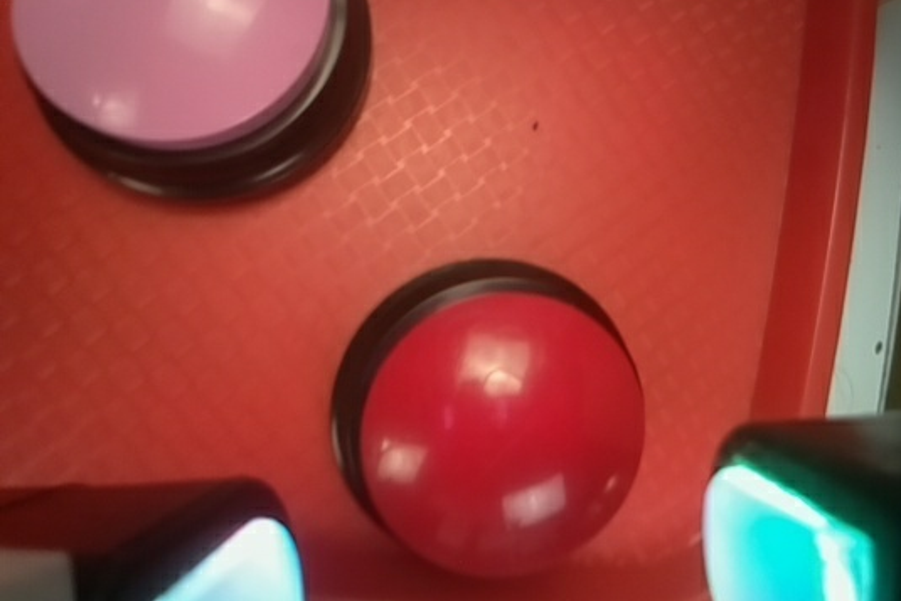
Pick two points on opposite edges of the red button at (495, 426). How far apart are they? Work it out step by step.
Physical span ≈ 8.0 cm
Edge pixels: (396, 290), (581, 544)
Span in the image = √((581 − 396)² + (544 − 290)²) = 314 px
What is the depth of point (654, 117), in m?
0.173
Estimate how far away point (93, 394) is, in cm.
14.0
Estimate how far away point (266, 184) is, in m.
0.142
